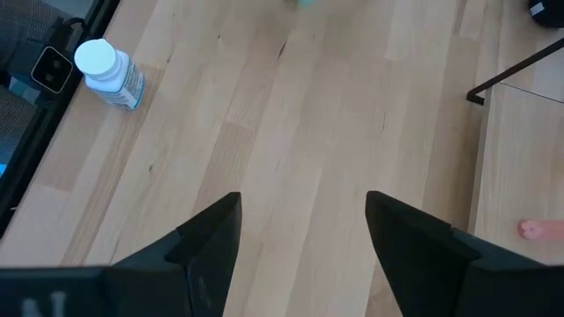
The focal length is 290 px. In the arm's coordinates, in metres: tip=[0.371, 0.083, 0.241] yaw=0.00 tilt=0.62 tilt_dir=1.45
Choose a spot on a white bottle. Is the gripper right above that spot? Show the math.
White bottle: at (115, 77)
Where the gripper would land: (271, 225)
Offset right in the picture ~ -0.171 m
Offset up in the picture ~ 0.151 m
Picture right, in the arm's axes = (cos(yaw), sin(yaw)) = (cos(0.00), sin(0.00)) = (1.000, 0.000)
Picture up, in the arm's axes = (-sin(yaw), cos(yaw)) = (0.000, 1.000)
Move = offset right * picture right + offset up * picture up = -0.171 * (1.000, 0.000) + 0.151 * (0.000, 1.000) = (-0.171, 0.151) m
Target = tip + move = (0.371, 0.083) + (-0.171, 0.151) = (0.200, 0.234) m
Length of the move = sqrt((-0.171)**2 + 0.151**2) = 0.228 m
Lined up (within 0.02 m)? 0.228 >= 0.02, so no
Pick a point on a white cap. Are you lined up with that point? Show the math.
White cap: at (97, 62)
Where the gripper would land: (271, 225)
Offset right in the picture ~ -0.182 m
Offset up in the picture ~ 0.157 m
Picture right, in the arm's axes = (cos(yaw), sin(yaw)) = (cos(0.00), sin(0.00)) = (1.000, 0.000)
Picture up, in the arm's axes = (-sin(yaw), cos(yaw)) = (0.000, 1.000)
Move = offset right * picture right + offset up * picture up = -0.182 * (1.000, 0.000) + 0.157 * (0.000, 1.000) = (-0.182, 0.157) m
Target = tip + move = (0.371, 0.083) + (-0.182, 0.157) = (0.189, 0.240) m
Length of the move = sqrt((-0.182)**2 + 0.157**2) = 0.240 m
Lined up (within 0.02 m)? 0.240 >= 0.02, so no
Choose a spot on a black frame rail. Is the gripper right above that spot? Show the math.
Black frame rail: at (477, 89)
Where the gripper would land: (271, 225)
Offset right in the picture ~ 0.285 m
Offset up in the picture ~ 0.184 m
Picture right, in the arm's axes = (cos(yaw), sin(yaw)) = (cos(0.00), sin(0.00)) = (1.000, 0.000)
Picture up, in the arm's axes = (-sin(yaw), cos(yaw)) = (0.000, 1.000)
Move = offset right * picture right + offset up * picture up = 0.285 * (1.000, 0.000) + 0.184 * (0.000, 1.000) = (0.285, 0.184) m
Target = tip + move = (0.371, 0.083) + (0.285, 0.184) = (0.656, 0.267) m
Length of the move = sqrt(0.285**2 + 0.184**2) = 0.339 m
Lined up (within 0.02 m)? 0.339 >= 0.02, so no
